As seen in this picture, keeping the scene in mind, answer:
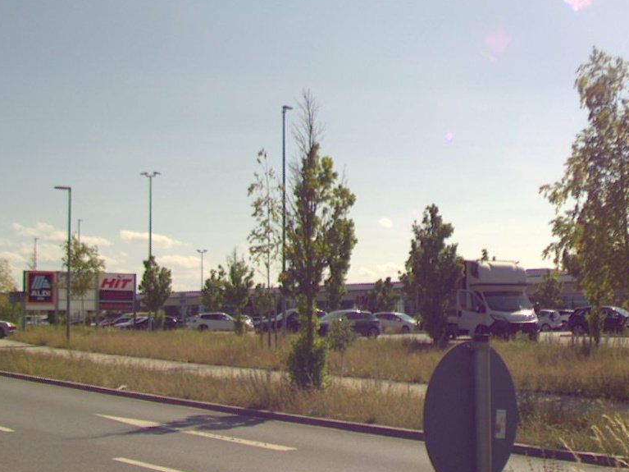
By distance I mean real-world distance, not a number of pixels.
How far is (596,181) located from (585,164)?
622 millimetres

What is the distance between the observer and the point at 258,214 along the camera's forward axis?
27.2 m

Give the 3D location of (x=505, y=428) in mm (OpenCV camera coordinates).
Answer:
(2803, 2729, 11642)

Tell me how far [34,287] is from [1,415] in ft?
163

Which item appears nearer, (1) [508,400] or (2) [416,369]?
(1) [508,400]

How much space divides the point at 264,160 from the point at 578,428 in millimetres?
17850

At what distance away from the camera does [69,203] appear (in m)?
38.2

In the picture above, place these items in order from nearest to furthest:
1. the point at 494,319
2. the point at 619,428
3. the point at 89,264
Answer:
the point at 619,428 < the point at 494,319 < the point at 89,264

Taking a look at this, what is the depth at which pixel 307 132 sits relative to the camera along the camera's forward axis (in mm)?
14915

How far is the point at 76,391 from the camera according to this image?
1806cm

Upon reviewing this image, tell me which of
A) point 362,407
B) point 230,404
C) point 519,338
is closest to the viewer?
point 362,407

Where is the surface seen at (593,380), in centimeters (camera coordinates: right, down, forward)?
(603, 301, 1716)

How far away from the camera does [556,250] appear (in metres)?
17.9

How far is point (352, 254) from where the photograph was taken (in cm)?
1468

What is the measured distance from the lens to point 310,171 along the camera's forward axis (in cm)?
1453

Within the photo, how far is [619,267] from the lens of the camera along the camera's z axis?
53.0 feet

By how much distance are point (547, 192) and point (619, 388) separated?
5.25 metres

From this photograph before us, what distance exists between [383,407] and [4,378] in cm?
1369

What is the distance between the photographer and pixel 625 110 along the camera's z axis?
1789 cm

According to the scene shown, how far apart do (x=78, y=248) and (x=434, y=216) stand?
21588 millimetres

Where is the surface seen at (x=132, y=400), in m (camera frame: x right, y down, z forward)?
(-3.57, 3.16, 16.26)

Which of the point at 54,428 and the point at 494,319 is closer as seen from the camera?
the point at 54,428

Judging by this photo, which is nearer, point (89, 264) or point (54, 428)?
point (54, 428)
